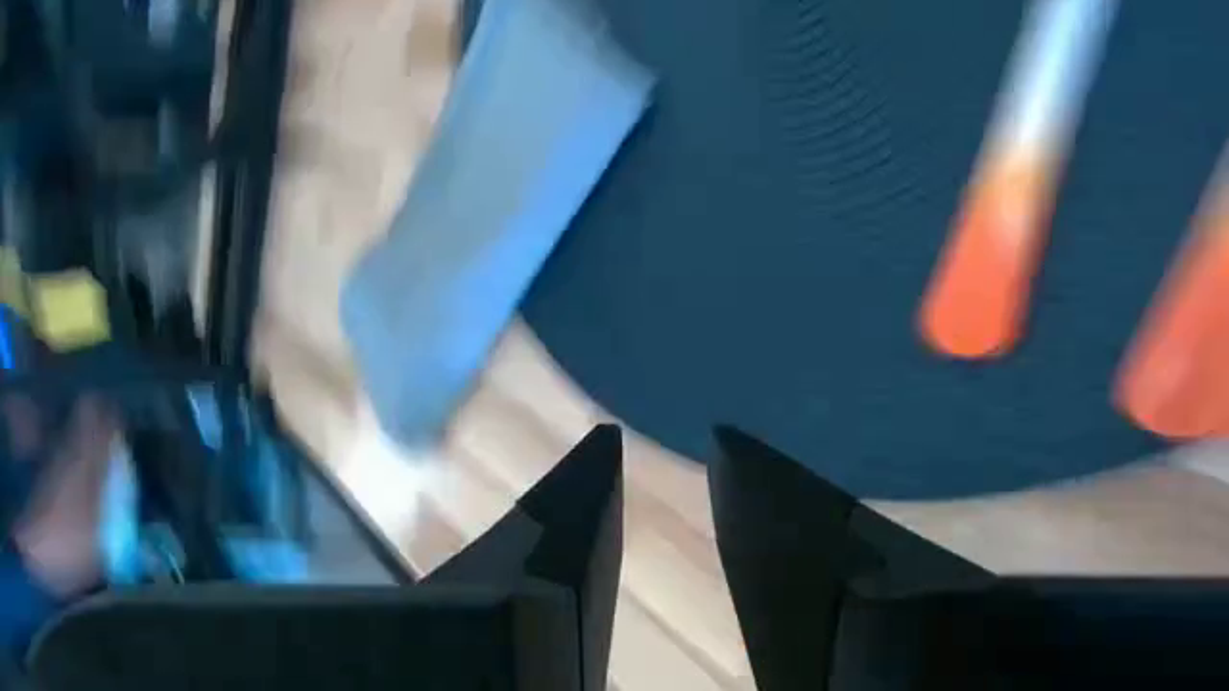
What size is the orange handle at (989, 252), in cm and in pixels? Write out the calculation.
Actual size ≈ 5.3 cm
Edges: (961, 356), (1013, 165)
Apparent size = √((1013 - 961)² + (356 - 165)²) = 198 px
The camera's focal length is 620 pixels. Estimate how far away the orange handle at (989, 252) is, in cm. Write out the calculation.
Depth = focal length × actual size / apparent size = 620 × 5.3 / 198 = 16.6 cm
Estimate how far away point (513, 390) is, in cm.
30.9
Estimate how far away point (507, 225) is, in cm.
28.4
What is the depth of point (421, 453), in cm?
36.6
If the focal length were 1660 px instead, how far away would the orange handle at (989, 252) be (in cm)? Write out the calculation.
Depth = focal length × actual size / apparent size = 1660 × 5.3 / 198 = 44.4 cm
